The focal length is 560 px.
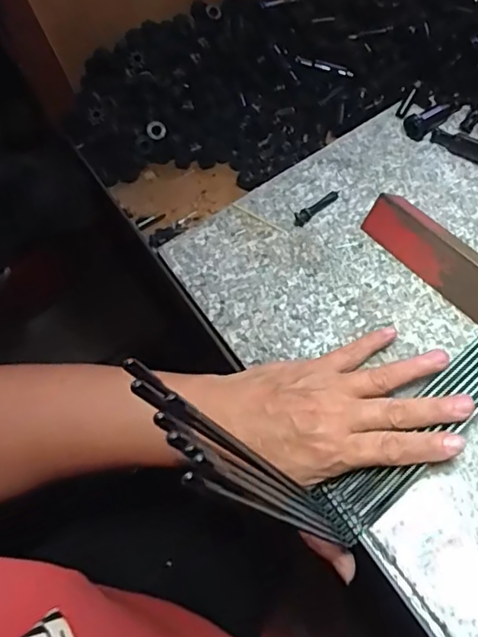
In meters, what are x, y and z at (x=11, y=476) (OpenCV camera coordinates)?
(-0.132, 0.087, 0.383)

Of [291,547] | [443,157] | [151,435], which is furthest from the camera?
[291,547]

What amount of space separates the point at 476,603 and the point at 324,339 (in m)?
0.18

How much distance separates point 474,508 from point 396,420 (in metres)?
0.07

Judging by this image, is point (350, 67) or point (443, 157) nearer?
point (443, 157)

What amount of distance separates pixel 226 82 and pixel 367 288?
0.29 m

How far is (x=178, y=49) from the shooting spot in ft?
1.95

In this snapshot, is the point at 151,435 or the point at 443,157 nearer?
the point at 151,435

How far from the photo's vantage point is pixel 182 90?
581 millimetres

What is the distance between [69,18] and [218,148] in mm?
230

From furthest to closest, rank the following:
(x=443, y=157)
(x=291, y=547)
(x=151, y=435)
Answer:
(x=291, y=547)
(x=443, y=157)
(x=151, y=435)

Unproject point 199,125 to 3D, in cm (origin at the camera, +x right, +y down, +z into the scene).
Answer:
(-4.1, -20.6, 56.7)

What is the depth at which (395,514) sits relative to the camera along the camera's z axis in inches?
13.85

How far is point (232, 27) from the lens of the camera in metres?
0.60

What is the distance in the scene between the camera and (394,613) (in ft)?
1.67

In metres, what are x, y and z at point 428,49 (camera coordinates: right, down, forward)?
(0.191, -0.274, 0.504)

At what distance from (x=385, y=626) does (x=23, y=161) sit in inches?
21.89

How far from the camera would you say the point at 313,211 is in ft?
1.56

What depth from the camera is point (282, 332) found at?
426mm

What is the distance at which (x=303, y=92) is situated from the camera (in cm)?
55.4

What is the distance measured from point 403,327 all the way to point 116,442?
0.675 feet

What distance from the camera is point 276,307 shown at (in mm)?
438
